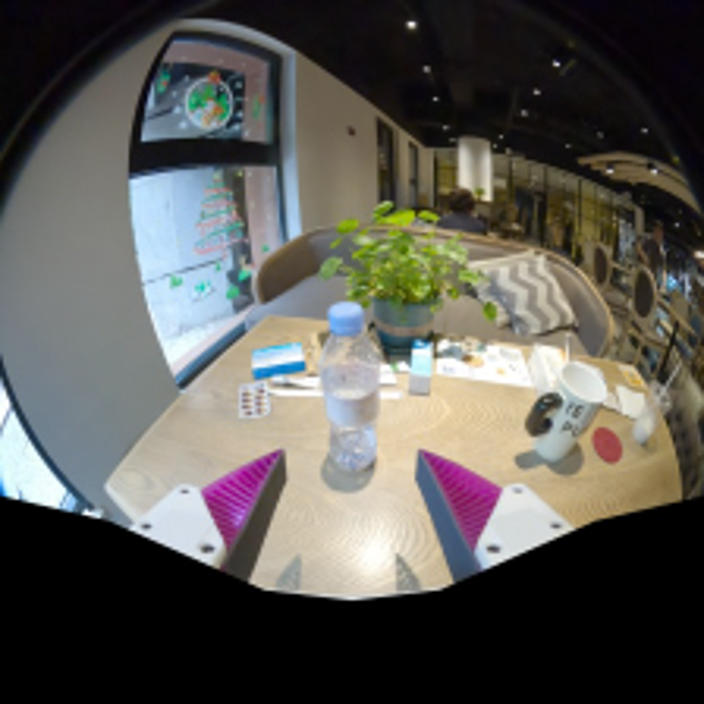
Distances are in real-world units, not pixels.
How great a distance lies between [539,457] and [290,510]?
36.3cm

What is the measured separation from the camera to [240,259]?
1413 millimetres

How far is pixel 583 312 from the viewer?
1.01m

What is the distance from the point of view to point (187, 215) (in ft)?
3.17

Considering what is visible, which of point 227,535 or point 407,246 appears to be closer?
point 227,535

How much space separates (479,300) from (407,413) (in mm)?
1161

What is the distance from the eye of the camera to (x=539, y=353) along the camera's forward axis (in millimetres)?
475

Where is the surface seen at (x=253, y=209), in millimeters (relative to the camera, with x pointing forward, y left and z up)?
(1408, 603, 847)

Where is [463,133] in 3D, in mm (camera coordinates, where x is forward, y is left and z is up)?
(3523, -2038, 4025)

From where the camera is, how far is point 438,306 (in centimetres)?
52.3

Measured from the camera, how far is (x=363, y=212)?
2807 mm

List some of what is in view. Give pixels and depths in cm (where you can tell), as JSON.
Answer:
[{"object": "potted green plant", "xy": [400, 259], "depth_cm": 48.8}, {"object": "clear plastic water bottle", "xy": [350, 394]}, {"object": "small card", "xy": [256, 403], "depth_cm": 45.3}, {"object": "small bottle", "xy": [422, 366], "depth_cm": 46.8}, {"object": "red ring", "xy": [608, 444]}, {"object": "blue-and-white box", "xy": [281, 366], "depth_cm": 51.2}]

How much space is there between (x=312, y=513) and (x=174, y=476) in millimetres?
219

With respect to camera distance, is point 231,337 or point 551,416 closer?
point 551,416

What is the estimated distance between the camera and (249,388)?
48.9 cm

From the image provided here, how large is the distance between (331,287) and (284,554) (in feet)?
4.42

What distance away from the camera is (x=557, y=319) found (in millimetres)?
1043
